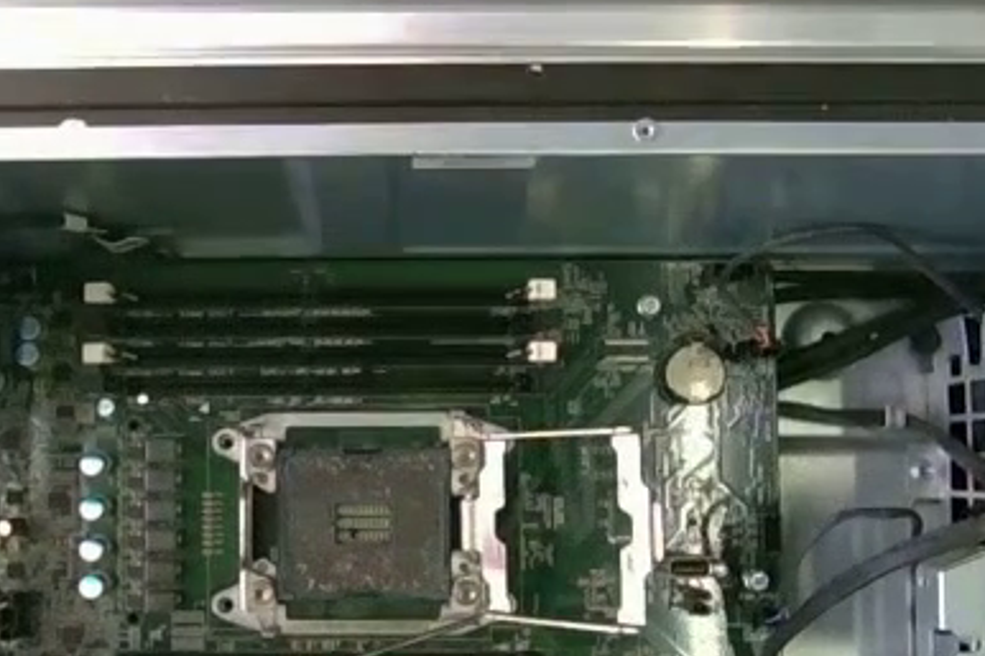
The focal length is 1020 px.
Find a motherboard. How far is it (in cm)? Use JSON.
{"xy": [213, 476], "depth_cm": 34.8}
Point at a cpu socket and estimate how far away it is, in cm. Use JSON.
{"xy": [371, 509], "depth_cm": 34.5}
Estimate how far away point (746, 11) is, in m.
0.372
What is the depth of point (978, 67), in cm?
20.0
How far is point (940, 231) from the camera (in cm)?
31.4
